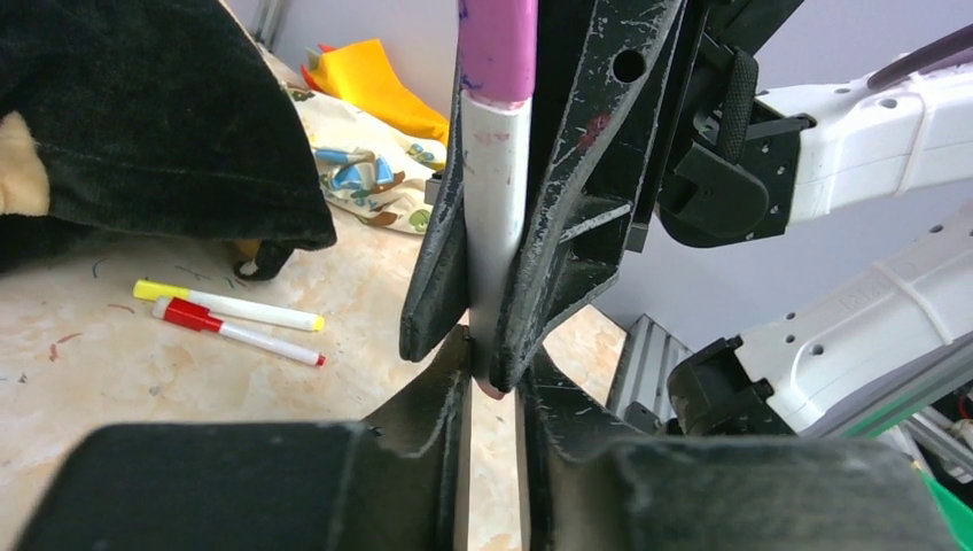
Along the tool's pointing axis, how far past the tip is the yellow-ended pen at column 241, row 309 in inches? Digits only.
4.8

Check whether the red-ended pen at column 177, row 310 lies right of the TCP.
No.

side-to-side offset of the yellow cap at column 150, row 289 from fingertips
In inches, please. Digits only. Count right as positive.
-8.8

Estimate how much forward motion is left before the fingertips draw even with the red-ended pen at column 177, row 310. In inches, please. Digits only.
4.1

